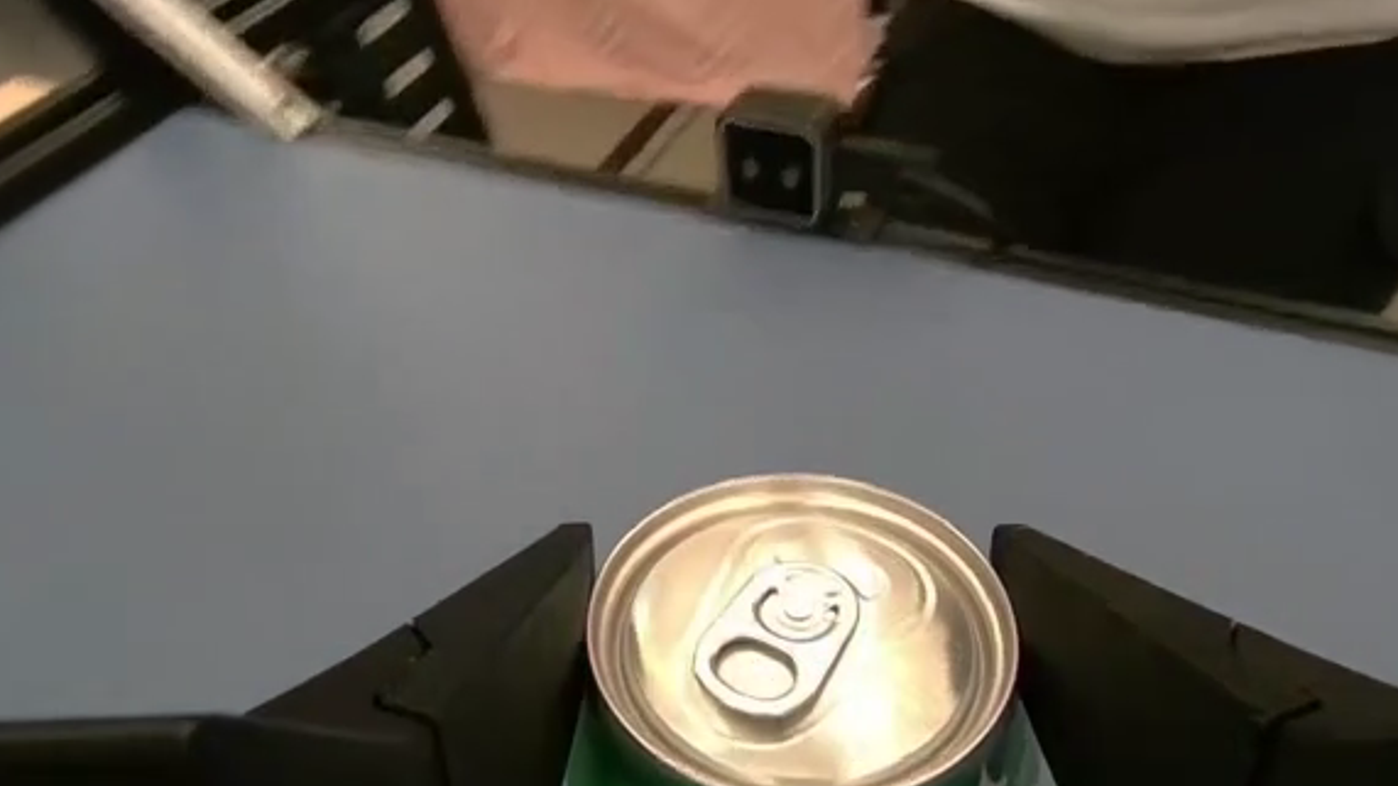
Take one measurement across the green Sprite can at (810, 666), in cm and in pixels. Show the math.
Real size ≈ 4.8 cm
Endpoints: (593, 666), (1017, 666)
Apparent size = 1017 − 593 = 424 px
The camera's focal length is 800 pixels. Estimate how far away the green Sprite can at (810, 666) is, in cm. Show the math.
Distance = focal length × real size / apparent size = 800 × 4.8 / 424 = 9.1 cm
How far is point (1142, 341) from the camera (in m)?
0.283
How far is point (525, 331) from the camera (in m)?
0.328
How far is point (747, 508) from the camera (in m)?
0.107
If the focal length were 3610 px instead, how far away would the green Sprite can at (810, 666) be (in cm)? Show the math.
Distance = focal length × real size / apparent size = 3610 × 4.8 / 424 = 40.9 cm
